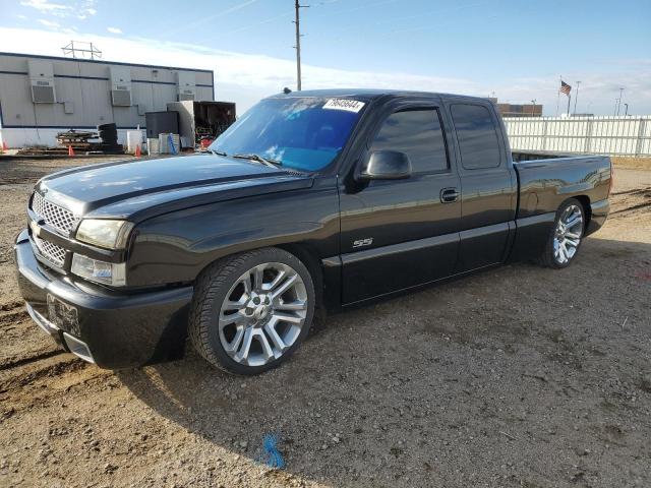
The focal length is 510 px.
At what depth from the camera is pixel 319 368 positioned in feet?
10.9

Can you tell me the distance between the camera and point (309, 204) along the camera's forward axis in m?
3.22

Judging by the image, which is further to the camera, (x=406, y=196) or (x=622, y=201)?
(x=622, y=201)

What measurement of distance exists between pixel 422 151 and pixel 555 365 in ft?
5.99

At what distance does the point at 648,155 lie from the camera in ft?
77.6

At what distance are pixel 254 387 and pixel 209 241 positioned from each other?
954 mm

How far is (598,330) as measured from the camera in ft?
13.4

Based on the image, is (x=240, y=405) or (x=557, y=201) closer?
(x=240, y=405)

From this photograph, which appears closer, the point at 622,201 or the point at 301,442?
the point at 301,442

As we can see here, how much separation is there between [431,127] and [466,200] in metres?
0.67

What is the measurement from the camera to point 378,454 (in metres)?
2.52

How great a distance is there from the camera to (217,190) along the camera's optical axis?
2.93m

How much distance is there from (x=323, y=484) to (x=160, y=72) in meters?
36.3

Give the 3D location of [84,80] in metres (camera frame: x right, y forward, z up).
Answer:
(-15.06, 31.67, 10.22)

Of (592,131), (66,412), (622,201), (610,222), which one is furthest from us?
(592,131)

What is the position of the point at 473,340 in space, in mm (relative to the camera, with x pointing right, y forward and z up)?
(1128, 3854, -732)

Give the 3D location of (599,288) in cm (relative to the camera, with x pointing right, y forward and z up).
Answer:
(278, 514, -45)

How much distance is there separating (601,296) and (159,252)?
422cm

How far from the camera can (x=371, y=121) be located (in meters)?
3.63

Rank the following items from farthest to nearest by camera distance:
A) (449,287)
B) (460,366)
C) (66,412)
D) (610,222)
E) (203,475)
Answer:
(610,222)
(449,287)
(460,366)
(66,412)
(203,475)

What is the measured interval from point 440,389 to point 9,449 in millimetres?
2358

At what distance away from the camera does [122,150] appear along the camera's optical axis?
26.8m

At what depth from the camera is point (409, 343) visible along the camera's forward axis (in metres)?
3.76
